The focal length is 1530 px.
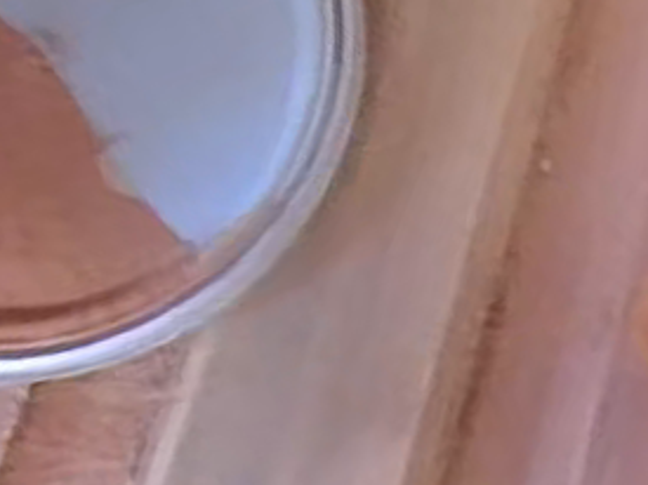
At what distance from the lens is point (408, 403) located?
0.383 meters

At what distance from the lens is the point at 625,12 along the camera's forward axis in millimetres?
420

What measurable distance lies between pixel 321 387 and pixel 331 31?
0.315 ft

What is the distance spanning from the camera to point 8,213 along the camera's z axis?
0.400 meters

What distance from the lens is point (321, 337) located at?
0.383m

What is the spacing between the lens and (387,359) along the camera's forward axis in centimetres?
38.4

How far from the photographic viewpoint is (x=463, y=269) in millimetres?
395

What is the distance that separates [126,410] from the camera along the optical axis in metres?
0.394

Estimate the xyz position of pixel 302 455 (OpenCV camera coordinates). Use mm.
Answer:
(-5, 51, 374)

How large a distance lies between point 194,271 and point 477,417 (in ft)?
0.264

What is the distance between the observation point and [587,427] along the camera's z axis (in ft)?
1.265

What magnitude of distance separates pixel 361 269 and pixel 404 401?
3.5cm

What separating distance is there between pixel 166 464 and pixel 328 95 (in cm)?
10.4

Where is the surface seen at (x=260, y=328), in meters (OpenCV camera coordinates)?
(-0.016, 0.021, 0.382)

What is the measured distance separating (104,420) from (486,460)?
97 millimetres

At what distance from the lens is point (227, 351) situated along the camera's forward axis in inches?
14.97

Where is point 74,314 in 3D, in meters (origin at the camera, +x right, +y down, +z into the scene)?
(-0.062, 0.018, 0.385)
